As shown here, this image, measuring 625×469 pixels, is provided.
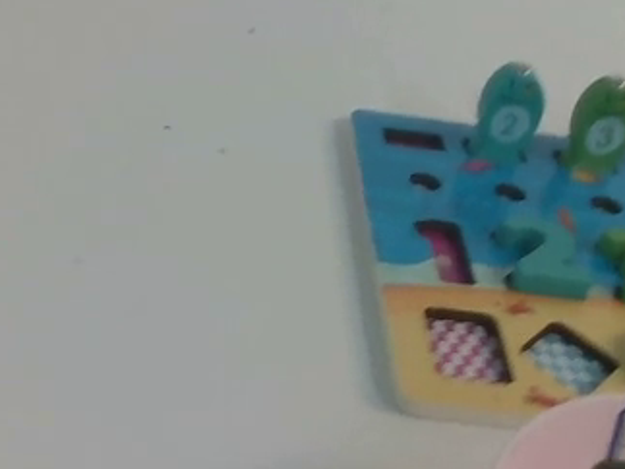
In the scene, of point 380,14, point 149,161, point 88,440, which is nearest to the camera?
point 88,440

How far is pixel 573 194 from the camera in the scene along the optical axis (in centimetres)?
47.5

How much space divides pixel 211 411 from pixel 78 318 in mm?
55

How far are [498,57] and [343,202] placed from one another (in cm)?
18.7

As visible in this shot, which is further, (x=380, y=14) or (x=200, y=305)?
(x=380, y=14)

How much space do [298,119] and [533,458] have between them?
0.253 meters

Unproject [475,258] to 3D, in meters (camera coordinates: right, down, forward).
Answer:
(0.057, 0.009, 0.418)

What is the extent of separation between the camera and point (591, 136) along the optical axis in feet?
1.611

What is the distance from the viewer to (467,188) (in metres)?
0.461

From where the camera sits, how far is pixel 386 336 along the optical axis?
1.217ft

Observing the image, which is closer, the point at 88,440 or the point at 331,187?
the point at 88,440

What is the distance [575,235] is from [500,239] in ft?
0.118

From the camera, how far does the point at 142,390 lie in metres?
0.332

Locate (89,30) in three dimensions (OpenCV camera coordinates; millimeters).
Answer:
(-101, -93, 537)

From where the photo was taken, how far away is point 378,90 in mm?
538

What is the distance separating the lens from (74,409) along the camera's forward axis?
0.320 meters

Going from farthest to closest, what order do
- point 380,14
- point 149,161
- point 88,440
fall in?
point 380,14 → point 149,161 → point 88,440

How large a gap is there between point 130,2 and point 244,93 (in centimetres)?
10.0

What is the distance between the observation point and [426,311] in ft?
1.262

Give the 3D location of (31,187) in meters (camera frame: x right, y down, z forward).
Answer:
(-0.099, -0.017, 0.413)

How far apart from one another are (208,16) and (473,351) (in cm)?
26.9

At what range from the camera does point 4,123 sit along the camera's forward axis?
1.472 ft

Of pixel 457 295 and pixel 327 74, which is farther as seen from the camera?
pixel 327 74
